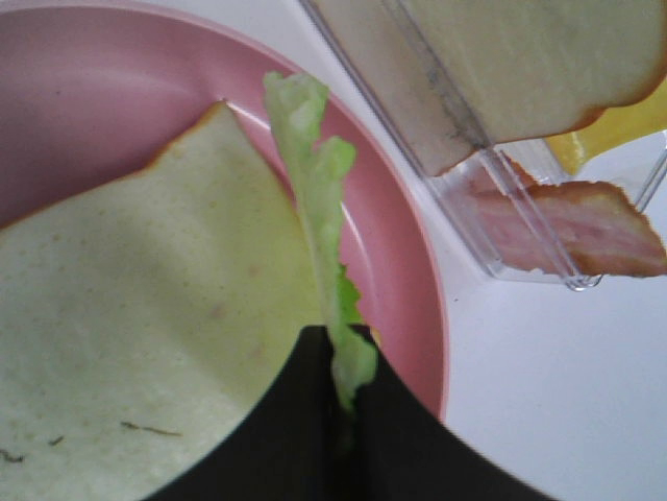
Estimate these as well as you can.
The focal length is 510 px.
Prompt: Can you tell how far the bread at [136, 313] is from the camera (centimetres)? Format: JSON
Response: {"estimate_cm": 16.6}

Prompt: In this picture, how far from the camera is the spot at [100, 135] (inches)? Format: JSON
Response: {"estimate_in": 6.8}

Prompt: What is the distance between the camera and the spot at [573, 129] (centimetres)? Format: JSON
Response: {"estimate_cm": 17.1}

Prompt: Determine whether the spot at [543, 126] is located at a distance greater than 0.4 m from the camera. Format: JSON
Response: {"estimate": false}

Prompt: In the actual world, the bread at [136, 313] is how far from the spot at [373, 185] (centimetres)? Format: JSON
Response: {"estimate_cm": 9.9}

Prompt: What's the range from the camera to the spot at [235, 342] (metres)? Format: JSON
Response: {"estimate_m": 0.175}

